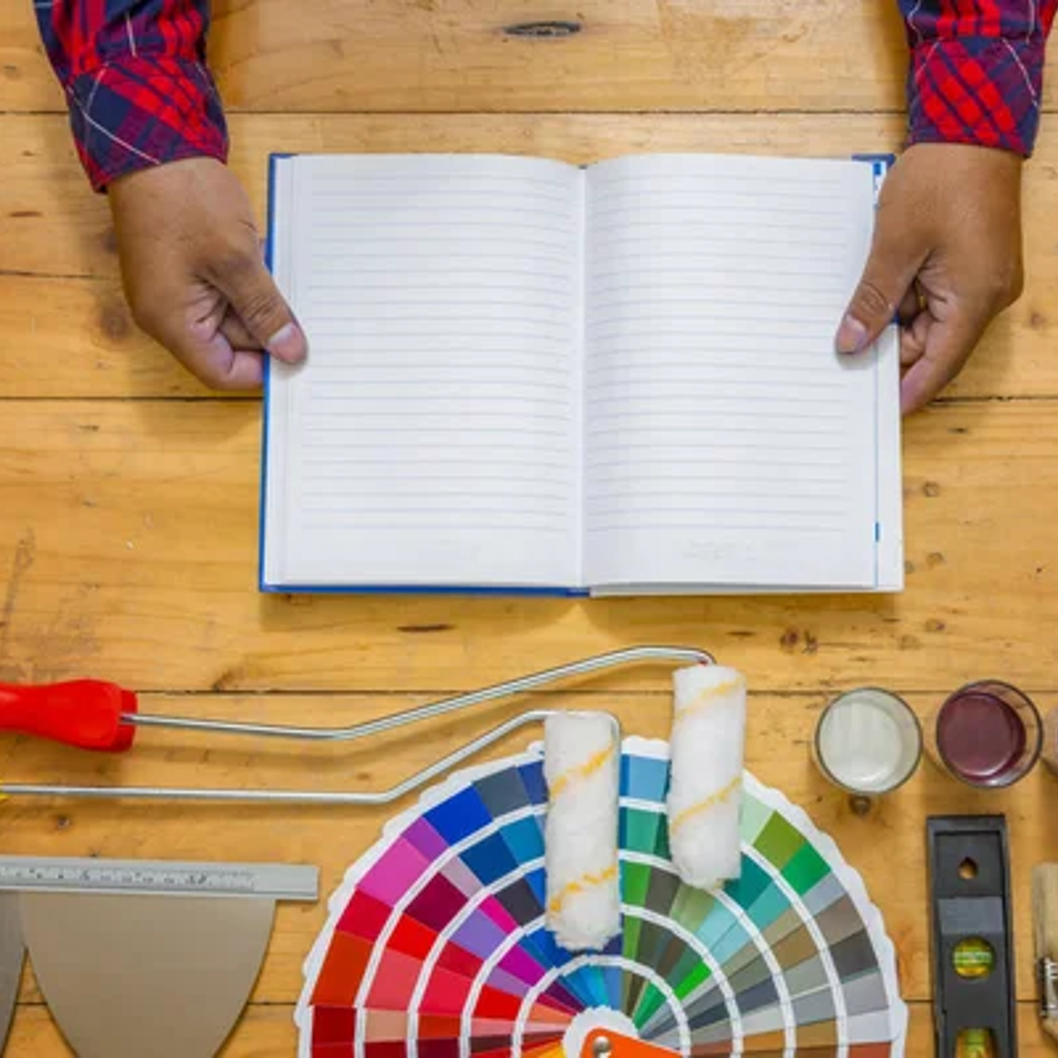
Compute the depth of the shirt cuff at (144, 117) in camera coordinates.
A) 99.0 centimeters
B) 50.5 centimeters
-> A) 99.0 centimeters
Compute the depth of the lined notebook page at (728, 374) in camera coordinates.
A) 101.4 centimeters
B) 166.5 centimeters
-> A) 101.4 centimeters
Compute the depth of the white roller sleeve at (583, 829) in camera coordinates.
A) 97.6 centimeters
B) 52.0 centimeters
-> A) 97.6 centimeters
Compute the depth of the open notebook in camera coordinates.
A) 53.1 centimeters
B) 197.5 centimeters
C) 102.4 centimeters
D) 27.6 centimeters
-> C) 102.4 centimeters
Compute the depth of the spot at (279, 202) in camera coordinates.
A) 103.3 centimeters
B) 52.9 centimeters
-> A) 103.3 centimeters
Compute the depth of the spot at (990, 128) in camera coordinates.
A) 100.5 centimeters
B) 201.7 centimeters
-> A) 100.5 centimeters
